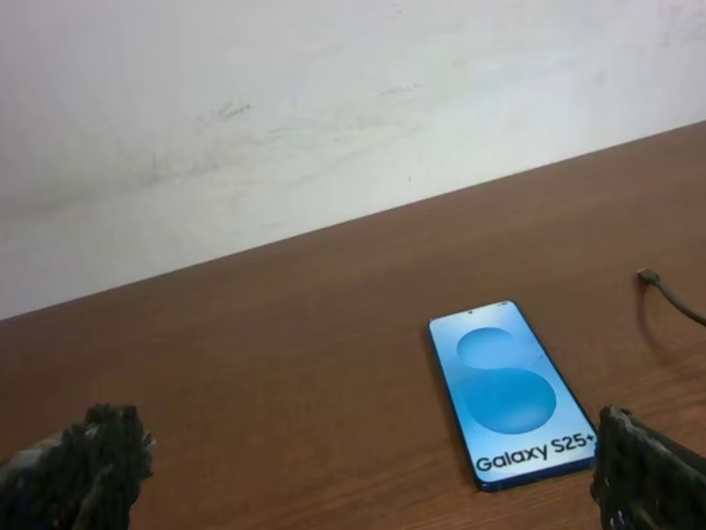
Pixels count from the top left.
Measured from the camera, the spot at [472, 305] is 41 cm away.
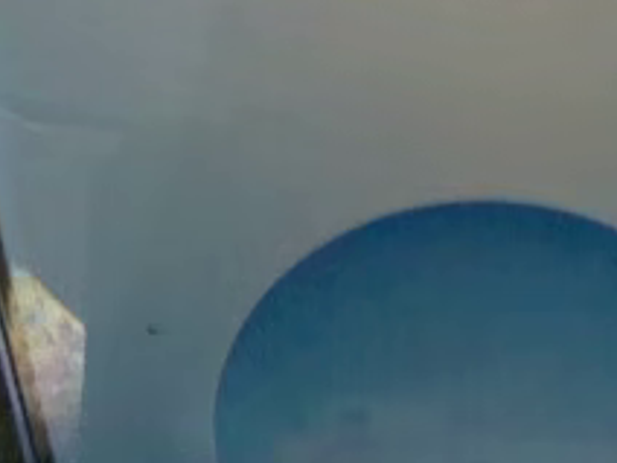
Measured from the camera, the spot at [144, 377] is 7 cm away.
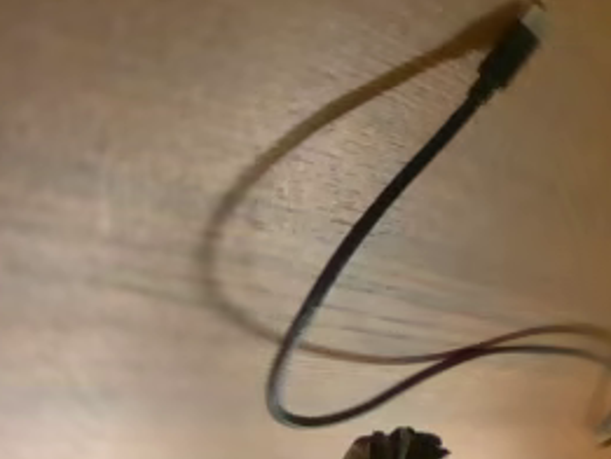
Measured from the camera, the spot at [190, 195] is 22 cm away.
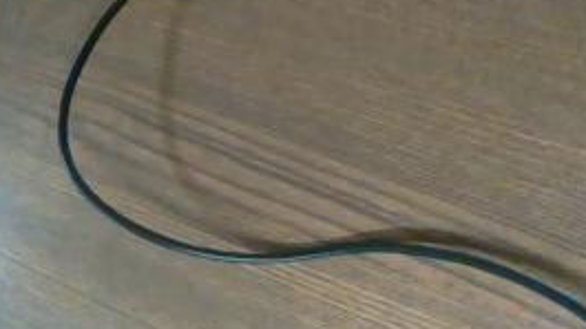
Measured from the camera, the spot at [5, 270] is 37 cm away.
